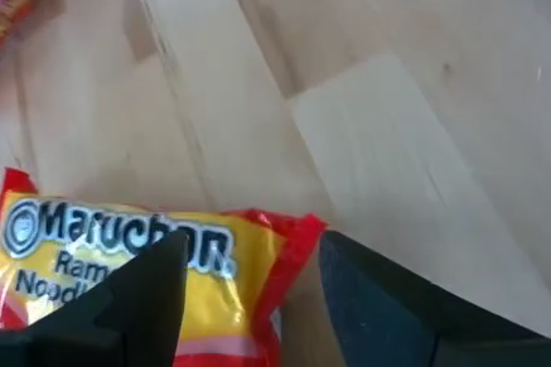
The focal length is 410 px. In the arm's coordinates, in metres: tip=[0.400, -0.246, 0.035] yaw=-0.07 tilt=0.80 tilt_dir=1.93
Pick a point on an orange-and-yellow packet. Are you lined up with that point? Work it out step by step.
Orange-and-yellow packet: at (238, 309)
Spot straight below the gripper: (274, 259)
Gap right in the picture ≈ -0.010 m
Gap up in the picture ≈ -0.014 m
Picture right, in the arm's axes = (cos(yaw), sin(yaw)) = (cos(-0.07), sin(-0.07)) = (0.998, -0.070)
Picture up, in the arm's axes = (-sin(yaw), cos(yaw)) = (0.070, 0.998)
Move = gap right · picture right + gap up · picture up = -0.010 · (0.998, -0.070) + (-0.014) · (0.070, 0.998) = (-0.011, -0.013) m
Target = tip + move = (0.400, -0.246) + (-0.011, -0.013) = (0.389, -0.259) m
Length of the move = √((-0.011)² + (-0.013)²) = 0.017 m
Lined up (within 0.02 m)? 0.017 < 0.02, so yes
